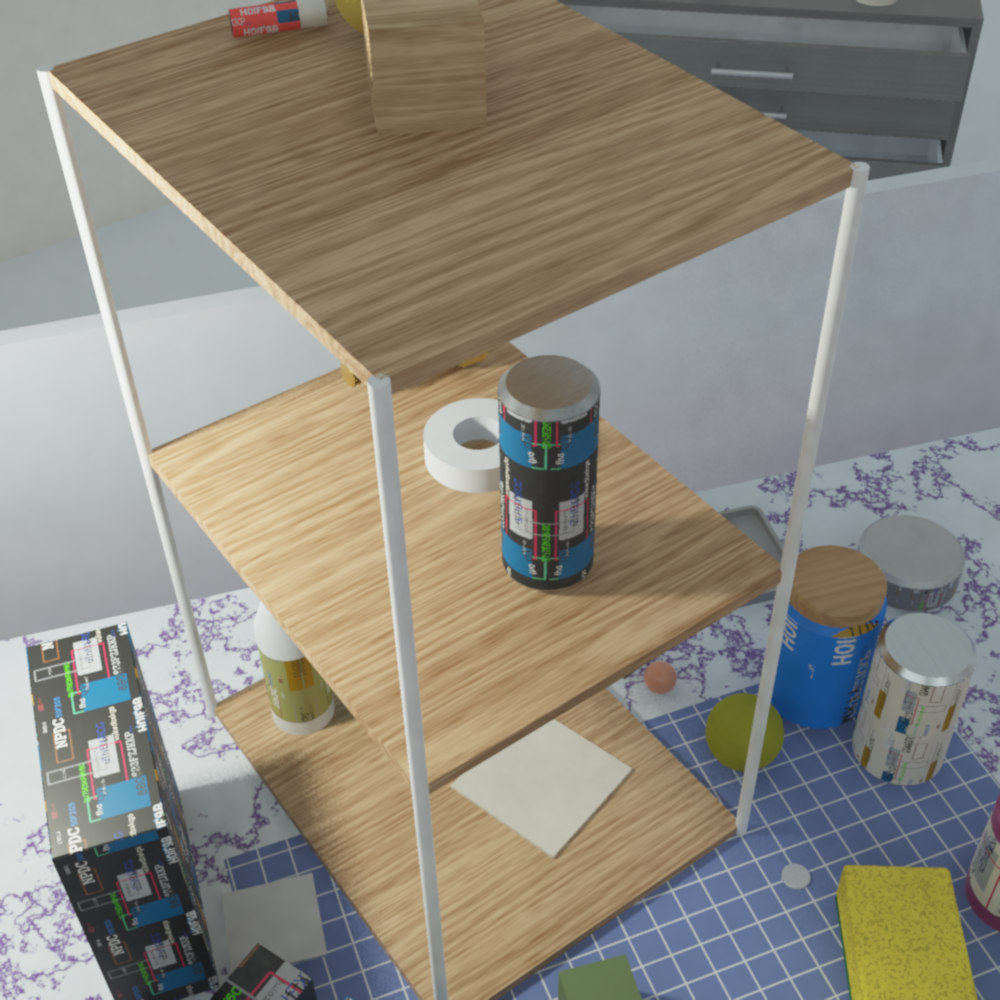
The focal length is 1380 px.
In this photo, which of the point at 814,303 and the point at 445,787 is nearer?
the point at 445,787

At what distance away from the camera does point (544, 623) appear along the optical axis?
766mm

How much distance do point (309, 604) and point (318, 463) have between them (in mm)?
120

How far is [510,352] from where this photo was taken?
94.6 cm

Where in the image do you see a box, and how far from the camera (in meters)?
(118, 817), 0.775 meters

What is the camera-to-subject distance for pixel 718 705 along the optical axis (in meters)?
1.001

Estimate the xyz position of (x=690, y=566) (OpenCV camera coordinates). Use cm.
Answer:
(11.0, 3.8, 79.6)

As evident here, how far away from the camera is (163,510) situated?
910 millimetres

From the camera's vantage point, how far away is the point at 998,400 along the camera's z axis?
1.473 m

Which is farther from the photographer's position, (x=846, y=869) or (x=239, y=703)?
(x=239, y=703)

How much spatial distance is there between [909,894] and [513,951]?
0.260m

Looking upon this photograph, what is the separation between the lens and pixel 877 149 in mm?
2703

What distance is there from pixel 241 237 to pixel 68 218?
252.8 cm

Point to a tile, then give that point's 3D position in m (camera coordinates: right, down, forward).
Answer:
(275, 920), at (-0.152, 0.284, 0.930)

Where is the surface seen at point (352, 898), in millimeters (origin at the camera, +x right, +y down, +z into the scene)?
(-100, 270, 934)

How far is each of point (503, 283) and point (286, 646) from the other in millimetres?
477

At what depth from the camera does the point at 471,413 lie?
0.870 meters

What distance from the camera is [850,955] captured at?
0.884 meters

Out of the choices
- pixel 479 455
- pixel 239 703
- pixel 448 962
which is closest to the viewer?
pixel 479 455
